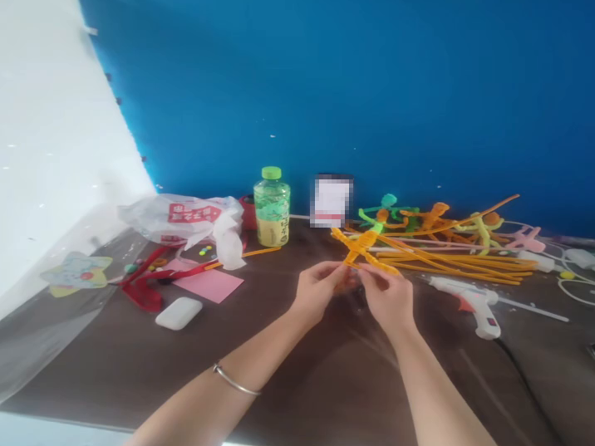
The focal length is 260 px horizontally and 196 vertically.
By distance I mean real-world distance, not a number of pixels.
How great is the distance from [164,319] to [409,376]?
31.8cm

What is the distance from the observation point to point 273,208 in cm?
45.3

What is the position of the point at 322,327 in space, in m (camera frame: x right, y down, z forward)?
(0.036, 0.201, 0.382)

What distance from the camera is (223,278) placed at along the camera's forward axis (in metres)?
0.456

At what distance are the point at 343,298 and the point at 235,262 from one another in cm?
19.0

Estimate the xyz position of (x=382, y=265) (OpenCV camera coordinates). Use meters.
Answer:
(0.113, 0.074, 0.348)

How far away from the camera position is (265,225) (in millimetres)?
492

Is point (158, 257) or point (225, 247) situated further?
point (158, 257)

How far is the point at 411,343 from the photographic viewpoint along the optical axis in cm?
29.8

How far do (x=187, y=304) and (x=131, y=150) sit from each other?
15.96 inches

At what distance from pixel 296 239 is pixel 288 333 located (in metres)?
0.301

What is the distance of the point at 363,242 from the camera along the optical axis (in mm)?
371

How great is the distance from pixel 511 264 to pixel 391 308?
35.2cm

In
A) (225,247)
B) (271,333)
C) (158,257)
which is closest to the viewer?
(271,333)

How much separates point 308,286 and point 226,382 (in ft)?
0.522

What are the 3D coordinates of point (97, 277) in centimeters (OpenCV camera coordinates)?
(-30.5, 11.1, 42.0)

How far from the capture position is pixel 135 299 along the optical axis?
0.410 m

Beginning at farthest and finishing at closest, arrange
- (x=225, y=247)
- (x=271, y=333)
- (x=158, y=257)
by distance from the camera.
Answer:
1. (x=158, y=257)
2. (x=225, y=247)
3. (x=271, y=333)

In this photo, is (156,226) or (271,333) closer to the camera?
(271,333)

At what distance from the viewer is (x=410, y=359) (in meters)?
0.293

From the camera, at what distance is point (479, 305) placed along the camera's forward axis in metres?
0.401

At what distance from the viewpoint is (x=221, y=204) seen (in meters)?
0.552
